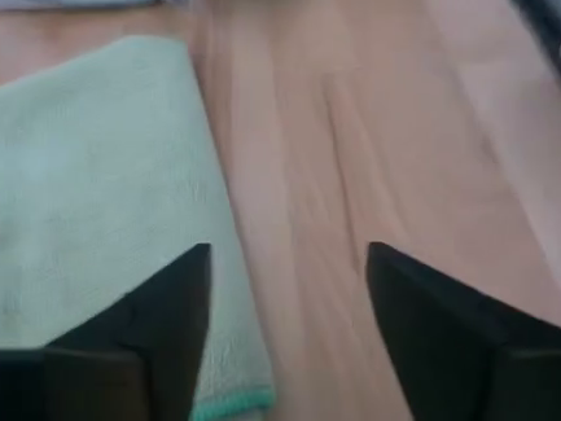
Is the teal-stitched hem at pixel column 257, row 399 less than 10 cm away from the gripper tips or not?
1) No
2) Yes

2

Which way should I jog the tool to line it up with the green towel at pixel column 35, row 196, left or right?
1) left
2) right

1

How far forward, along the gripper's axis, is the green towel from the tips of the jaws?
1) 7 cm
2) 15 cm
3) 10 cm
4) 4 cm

3

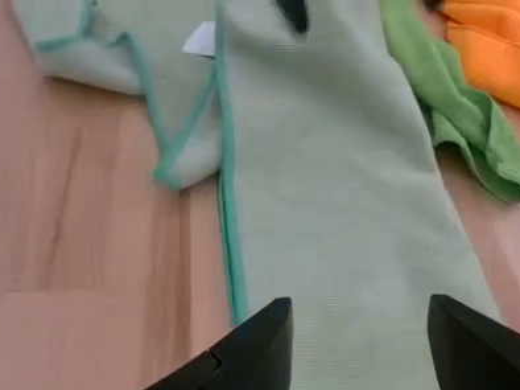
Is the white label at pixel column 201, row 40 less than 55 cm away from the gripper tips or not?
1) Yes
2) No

1

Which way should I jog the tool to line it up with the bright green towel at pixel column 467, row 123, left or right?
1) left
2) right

2

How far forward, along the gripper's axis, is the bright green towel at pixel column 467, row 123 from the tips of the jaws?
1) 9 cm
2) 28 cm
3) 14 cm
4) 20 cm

2

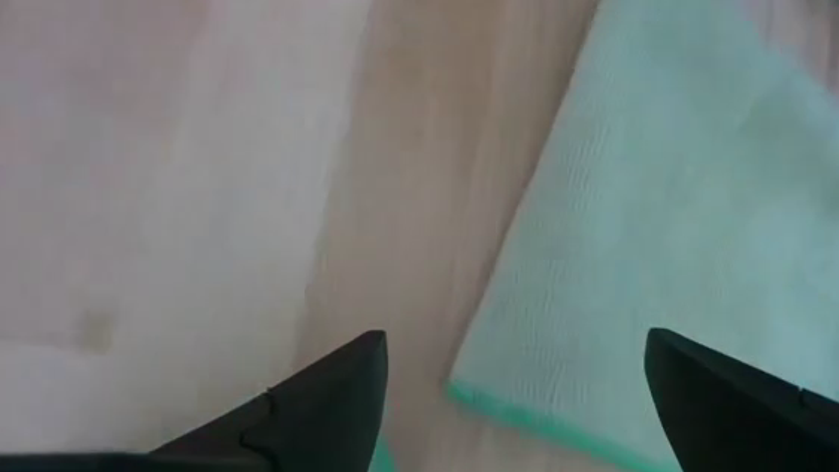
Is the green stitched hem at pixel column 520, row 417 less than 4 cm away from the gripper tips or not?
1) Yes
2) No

2

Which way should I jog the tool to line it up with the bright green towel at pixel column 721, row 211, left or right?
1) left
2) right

2

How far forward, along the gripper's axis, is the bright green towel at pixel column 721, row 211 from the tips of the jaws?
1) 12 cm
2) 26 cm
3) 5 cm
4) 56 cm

1

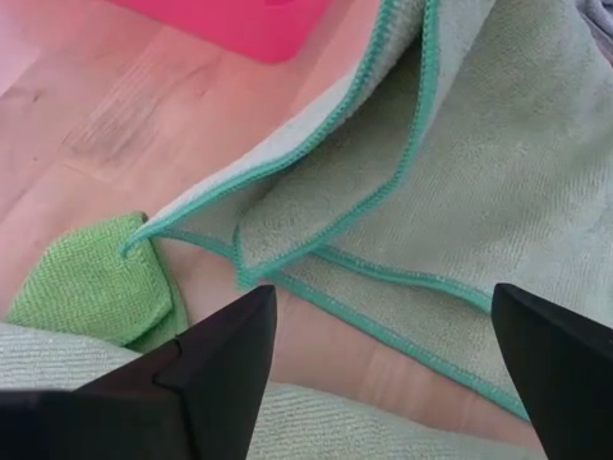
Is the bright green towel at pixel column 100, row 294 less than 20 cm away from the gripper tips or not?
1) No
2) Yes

2

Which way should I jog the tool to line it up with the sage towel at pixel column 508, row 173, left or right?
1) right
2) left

1

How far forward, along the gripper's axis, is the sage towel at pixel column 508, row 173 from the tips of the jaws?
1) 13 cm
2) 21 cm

1

